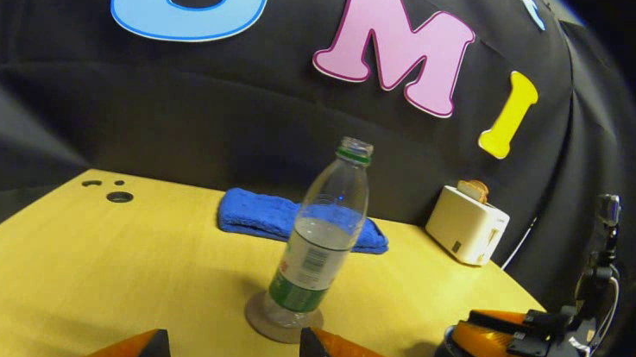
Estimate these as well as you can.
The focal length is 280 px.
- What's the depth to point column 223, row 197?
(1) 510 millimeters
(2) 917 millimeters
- (1) 510 millimeters
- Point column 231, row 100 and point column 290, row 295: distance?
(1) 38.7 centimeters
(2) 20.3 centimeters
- (1) 38.7 centimeters
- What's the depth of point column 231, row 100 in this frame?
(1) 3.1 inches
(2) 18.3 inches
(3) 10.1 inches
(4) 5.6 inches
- (2) 18.3 inches
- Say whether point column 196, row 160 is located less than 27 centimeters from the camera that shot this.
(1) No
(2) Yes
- (1) No
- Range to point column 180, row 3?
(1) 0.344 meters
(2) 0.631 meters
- (1) 0.344 meters
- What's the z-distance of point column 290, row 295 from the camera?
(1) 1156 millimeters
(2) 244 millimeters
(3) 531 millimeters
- (2) 244 millimeters
